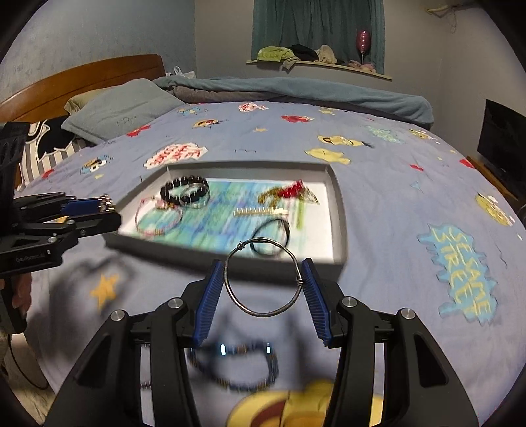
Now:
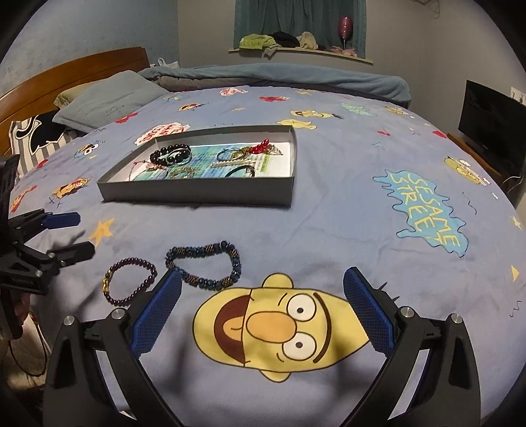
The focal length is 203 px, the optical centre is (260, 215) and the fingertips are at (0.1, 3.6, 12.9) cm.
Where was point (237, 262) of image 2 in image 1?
[275, 364]
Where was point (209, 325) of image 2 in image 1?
out of view
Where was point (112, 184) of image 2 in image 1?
[117, 236]
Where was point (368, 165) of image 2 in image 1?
[410, 217]
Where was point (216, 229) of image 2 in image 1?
[248, 321]
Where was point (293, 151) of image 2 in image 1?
[334, 204]
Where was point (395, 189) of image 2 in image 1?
[439, 250]
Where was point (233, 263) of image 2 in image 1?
[270, 365]
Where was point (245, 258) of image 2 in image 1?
[284, 360]
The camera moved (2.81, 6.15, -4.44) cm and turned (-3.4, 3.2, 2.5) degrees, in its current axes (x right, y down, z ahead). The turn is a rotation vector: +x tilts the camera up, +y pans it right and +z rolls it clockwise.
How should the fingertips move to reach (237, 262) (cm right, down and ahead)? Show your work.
Same point in image 1: (275, 364)
Lens distortion: too large to triangulate
Depth by eye ≈ 16.9 cm
Right of the camera = (x - centre x) * depth / focal length = (237 - 260) * 16.9 / 203 = -1.9 cm
Down from the camera = (y - centre y) * depth / focal length = (262 - 215) * 16.9 / 203 = 3.9 cm
From the fingertips = (right, down, depth) - fingertips = (-1.9, 3.9, 16.9) - (0.1, 3.6, 12.9) = (-2.0, 0.3, 4.0) cm
Is that point where the fingertips would close? no
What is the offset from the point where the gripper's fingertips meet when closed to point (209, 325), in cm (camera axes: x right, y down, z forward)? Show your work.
Same point in image 1: out of view, so can't triangulate
Depth by eye ≈ 13.4 cm
Right of the camera ≈ -3.8 cm
Down from the camera ≈ 8.4 cm
From the fingertips = (right, down, depth) - fingertips = (-3.8, 8.4, 13.4) - (0.1, 3.6, 12.9) = (-3.9, 4.8, 0.5) cm
Is that point where the fingertips would close? no
